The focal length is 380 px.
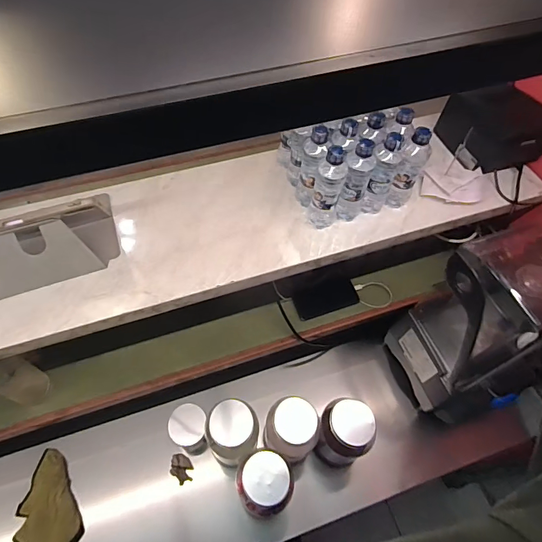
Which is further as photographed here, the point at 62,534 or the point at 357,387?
the point at 357,387

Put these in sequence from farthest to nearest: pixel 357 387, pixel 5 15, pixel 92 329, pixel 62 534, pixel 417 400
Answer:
pixel 357 387
pixel 417 400
pixel 62 534
pixel 92 329
pixel 5 15

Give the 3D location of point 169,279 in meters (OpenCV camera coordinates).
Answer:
(-0.199, 0.013, 0.741)

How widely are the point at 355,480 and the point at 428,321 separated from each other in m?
0.729

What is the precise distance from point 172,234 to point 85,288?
194 mm

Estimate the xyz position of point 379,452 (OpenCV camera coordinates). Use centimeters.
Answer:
(35.3, 59.0, 137.5)

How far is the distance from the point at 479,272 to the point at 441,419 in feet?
1.624

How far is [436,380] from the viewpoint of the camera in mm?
966

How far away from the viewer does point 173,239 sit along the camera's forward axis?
2.536 feet

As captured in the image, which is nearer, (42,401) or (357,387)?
(42,401)

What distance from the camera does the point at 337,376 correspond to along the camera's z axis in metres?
1.448

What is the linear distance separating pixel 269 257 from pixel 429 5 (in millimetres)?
507

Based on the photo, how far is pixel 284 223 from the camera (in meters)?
0.799

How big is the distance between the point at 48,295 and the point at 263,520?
0.788m

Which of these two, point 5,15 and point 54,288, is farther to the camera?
point 54,288

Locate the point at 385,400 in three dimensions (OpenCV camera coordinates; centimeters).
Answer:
(37.9, 42.5, 138.1)

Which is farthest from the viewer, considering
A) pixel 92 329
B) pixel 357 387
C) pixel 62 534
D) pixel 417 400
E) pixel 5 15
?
pixel 357 387

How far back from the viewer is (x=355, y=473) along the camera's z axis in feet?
4.697

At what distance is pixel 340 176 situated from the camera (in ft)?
2.283

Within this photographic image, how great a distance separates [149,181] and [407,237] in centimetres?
57.9

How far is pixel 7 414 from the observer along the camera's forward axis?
2.694 feet

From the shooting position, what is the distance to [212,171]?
0.884 m

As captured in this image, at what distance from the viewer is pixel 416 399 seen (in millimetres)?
1086
